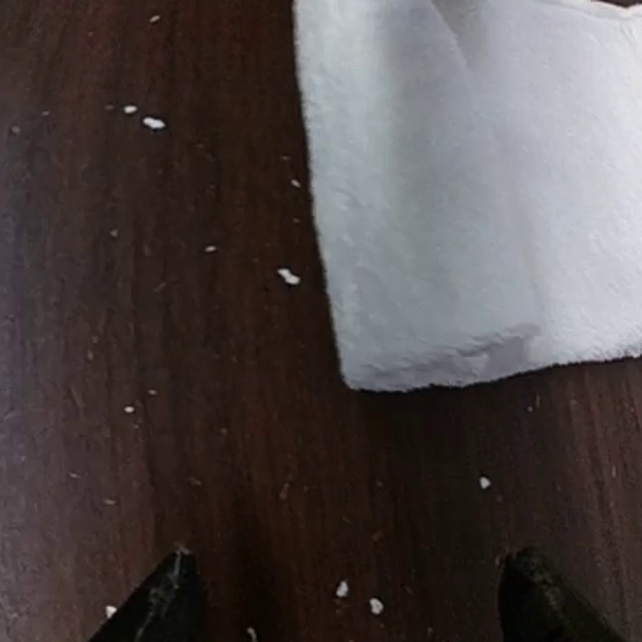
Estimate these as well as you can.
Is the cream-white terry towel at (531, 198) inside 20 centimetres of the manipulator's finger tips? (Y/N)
Y

